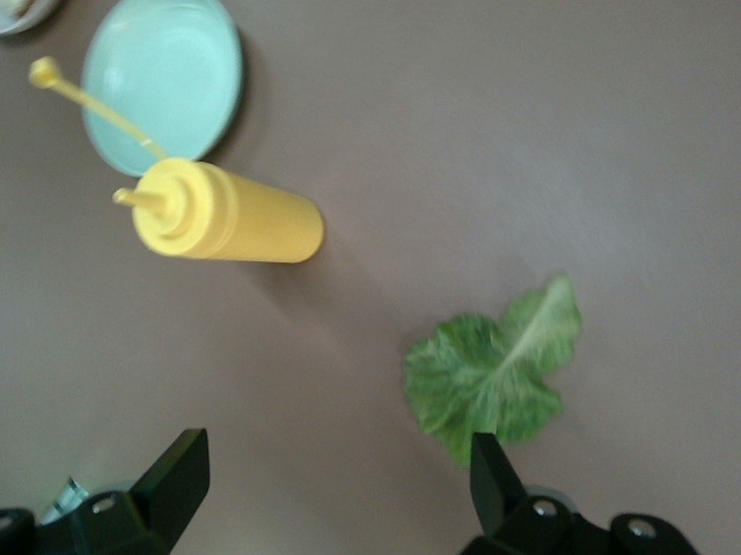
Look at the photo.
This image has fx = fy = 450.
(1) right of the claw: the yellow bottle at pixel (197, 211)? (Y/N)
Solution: N
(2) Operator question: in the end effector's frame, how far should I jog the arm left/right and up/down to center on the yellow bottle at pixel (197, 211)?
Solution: left: 9.4cm, up: 8.8cm
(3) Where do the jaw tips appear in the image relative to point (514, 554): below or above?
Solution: above
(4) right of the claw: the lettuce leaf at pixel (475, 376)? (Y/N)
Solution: Y
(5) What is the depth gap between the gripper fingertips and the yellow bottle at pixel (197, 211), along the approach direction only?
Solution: 11.8cm
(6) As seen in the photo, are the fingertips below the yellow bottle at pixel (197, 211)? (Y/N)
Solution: Y
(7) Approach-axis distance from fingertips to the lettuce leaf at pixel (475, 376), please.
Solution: 19.3cm
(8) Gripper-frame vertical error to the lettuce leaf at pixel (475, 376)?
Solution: down: 4.1cm
